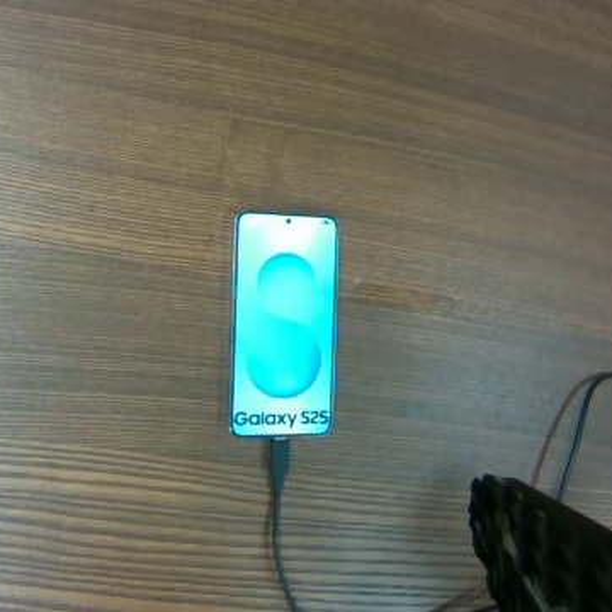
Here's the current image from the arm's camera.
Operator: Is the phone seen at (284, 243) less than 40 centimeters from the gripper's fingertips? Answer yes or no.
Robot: yes
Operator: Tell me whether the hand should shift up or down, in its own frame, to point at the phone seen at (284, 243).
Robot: down
